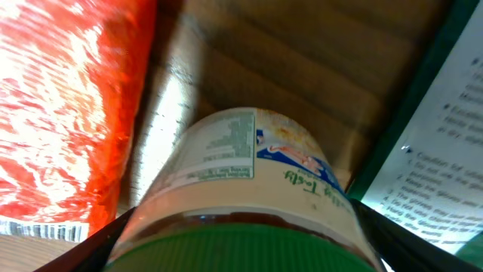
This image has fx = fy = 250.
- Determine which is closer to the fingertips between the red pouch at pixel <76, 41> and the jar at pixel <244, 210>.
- It's the jar.
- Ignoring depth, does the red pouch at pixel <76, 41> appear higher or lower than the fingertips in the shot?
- In the shot, the red pouch at pixel <76, 41> appears higher than the fingertips.
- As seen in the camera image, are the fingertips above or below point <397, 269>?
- In the camera image, the fingertips are above point <397, 269>.
